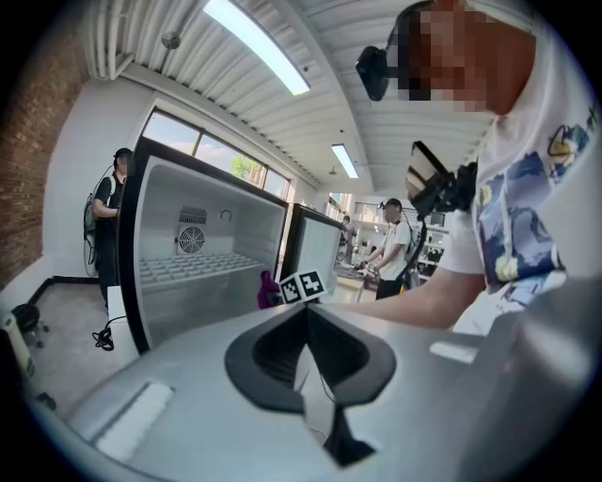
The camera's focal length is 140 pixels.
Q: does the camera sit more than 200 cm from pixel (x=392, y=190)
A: Yes.
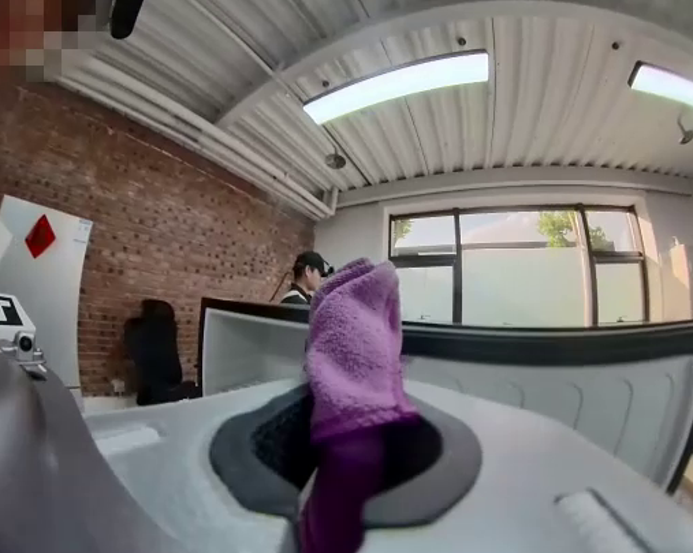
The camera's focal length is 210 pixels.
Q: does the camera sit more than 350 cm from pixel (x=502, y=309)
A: No.
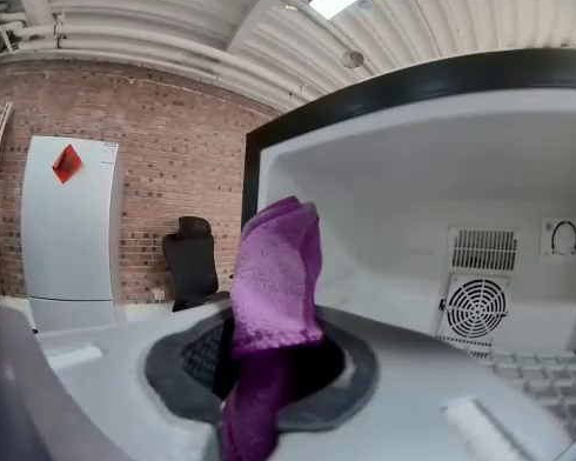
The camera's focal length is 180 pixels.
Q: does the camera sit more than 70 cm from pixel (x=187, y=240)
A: Yes.
